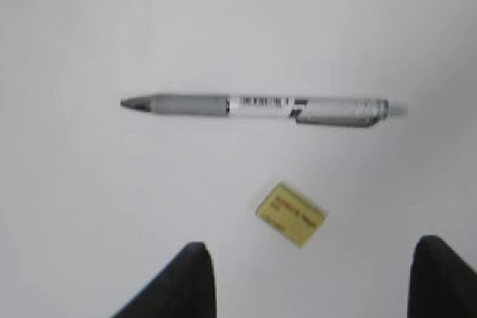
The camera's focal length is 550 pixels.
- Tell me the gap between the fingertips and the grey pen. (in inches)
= 6.9
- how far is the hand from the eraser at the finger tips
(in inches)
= 7.0
